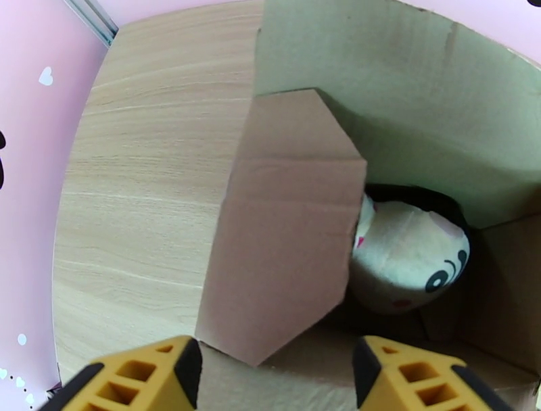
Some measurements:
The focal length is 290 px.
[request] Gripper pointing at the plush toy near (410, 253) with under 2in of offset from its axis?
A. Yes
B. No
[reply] B.
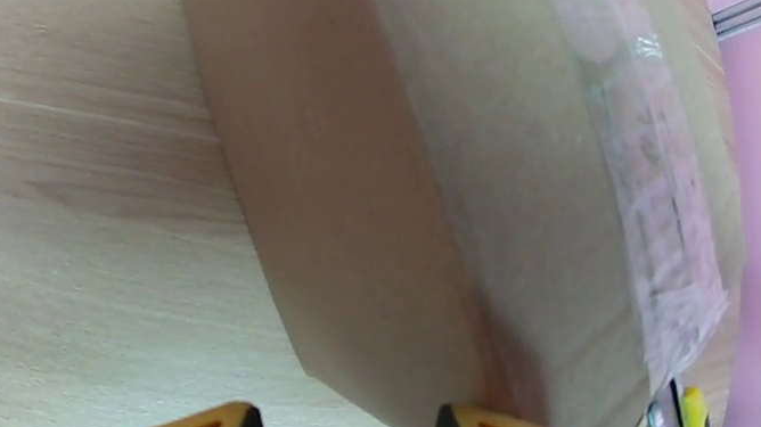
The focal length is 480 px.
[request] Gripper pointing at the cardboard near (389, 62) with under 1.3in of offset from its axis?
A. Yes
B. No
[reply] B.
